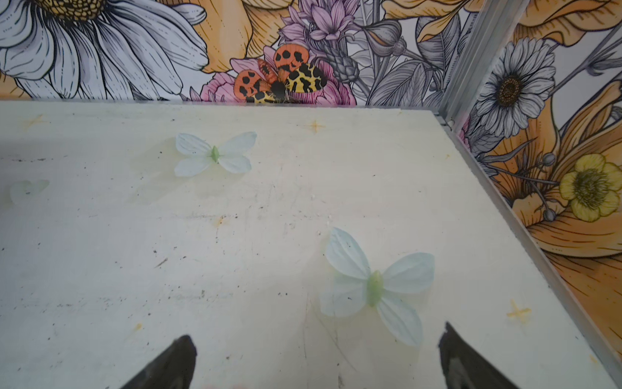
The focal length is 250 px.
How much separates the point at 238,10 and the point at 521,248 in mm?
440

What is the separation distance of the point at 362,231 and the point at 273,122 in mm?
211

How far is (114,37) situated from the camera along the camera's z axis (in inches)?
14.39

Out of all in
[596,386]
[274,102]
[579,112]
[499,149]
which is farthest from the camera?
[274,102]

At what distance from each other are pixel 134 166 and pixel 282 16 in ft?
0.886

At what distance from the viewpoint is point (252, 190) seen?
28.3 cm

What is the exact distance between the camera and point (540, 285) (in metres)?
0.221

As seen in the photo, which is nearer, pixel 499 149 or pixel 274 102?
pixel 499 149

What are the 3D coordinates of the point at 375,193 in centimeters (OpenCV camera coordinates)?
(7.5, 0.0, 28.9)

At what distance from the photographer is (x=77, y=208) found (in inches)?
10.05

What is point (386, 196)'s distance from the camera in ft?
0.939

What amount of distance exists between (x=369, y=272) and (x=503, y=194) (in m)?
0.283

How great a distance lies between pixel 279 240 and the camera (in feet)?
0.789

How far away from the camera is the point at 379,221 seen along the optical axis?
0.859 ft

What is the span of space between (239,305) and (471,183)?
299mm

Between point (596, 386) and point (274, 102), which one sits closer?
point (596, 386)

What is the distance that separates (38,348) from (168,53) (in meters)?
0.362

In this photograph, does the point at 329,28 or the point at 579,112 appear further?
the point at 329,28

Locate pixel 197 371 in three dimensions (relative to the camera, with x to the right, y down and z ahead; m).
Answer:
(-0.078, 0.115, 0.168)

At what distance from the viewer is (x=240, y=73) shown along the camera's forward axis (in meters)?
0.408

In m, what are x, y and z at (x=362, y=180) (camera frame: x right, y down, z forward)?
(0.063, -0.015, 0.301)

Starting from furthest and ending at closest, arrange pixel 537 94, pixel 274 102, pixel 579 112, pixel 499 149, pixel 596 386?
pixel 274 102
pixel 499 149
pixel 537 94
pixel 579 112
pixel 596 386

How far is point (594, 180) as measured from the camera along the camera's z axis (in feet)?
0.820
